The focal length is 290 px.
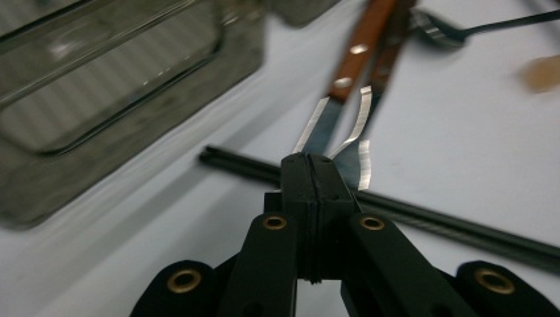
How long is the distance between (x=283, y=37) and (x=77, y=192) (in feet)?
0.47

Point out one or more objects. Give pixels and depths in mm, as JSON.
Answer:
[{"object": "knife", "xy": [320, 124], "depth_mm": 154}]

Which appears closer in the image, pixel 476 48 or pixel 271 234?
pixel 271 234

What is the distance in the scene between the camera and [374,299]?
6.1 cm

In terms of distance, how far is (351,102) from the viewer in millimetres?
163

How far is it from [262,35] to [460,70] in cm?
12.9

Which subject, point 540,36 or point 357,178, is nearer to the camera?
point 357,178

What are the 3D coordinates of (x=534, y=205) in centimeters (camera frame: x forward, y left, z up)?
(14.9, -13.3, -2.5)

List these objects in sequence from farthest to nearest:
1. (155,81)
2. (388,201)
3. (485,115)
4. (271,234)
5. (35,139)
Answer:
1. (485,115)
2. (388,201)
3. (155,81)
4. (35,139)
5. (271,234)

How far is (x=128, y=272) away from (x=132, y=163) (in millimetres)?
52

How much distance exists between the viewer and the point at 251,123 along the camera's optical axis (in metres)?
0.16

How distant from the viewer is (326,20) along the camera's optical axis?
0.19 m

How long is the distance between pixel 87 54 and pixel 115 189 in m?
0.07

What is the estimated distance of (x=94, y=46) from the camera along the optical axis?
0.293 ft

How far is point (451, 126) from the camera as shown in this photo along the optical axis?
16.5 centimetres

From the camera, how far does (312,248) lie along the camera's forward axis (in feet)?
0.26

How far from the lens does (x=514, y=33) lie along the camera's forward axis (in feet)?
0.65

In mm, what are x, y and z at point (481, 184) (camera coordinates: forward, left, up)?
(152, -107, -14)
